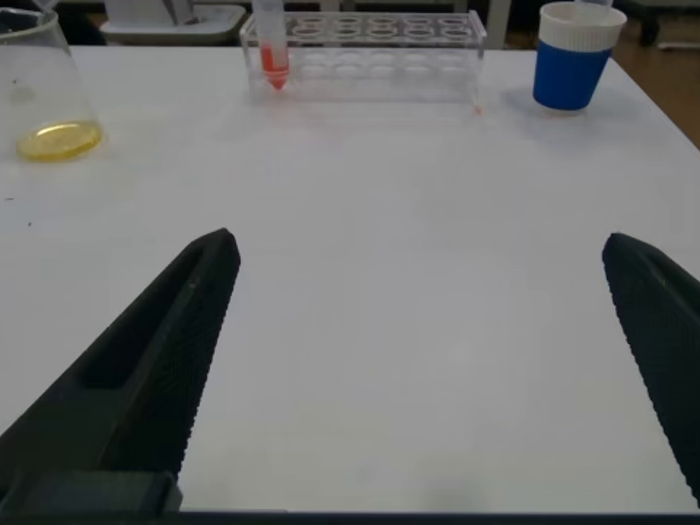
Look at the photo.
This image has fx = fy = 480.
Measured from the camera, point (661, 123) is 46.0 centimeters away.
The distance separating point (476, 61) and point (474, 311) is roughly 29.7 centimeters.
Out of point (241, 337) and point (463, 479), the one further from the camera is point (241, 337).
